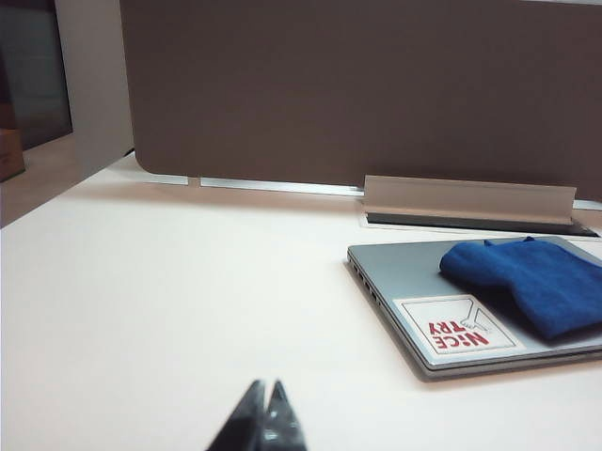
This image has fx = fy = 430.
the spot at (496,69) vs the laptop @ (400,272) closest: laptop @ (400,272)
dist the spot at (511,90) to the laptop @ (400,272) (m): 0.437
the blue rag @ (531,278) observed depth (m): 0.446
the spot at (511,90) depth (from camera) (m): 0.732
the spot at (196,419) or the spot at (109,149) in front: spot at (196,419)
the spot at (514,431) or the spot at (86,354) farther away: spot at (86,354)
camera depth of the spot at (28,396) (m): 0.326
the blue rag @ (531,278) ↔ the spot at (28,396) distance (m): 0.467
